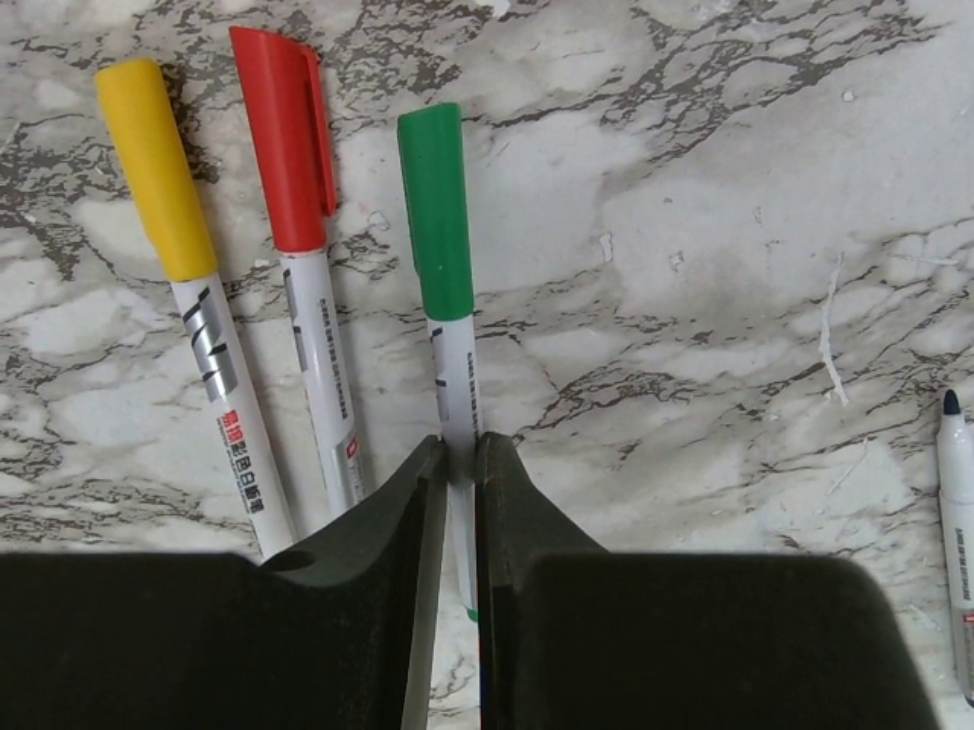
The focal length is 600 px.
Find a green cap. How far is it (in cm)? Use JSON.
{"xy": [431, 143], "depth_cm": 10.7}
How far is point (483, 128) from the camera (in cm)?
12.5
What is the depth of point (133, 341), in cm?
14.2
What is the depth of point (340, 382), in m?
0.140
